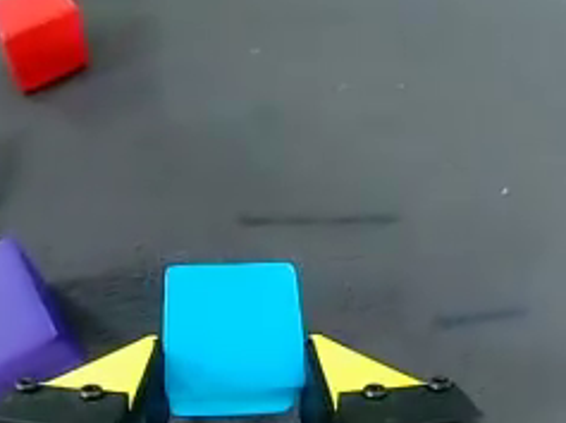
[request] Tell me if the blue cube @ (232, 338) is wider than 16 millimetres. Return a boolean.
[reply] True
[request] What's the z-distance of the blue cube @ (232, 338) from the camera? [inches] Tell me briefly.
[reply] In this image, the depth of the blue cube @ (232, 338) is roughly 4.0 inches.
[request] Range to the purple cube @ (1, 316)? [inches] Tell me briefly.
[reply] The distance between the lens and the purple cube @ (1, 316) is 4.0 inches.
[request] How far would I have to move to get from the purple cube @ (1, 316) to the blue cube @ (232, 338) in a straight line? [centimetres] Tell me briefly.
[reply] The purple cube @ (1, 316) and the blue cube @ (232, 338) are 5.4 centimetres apart.
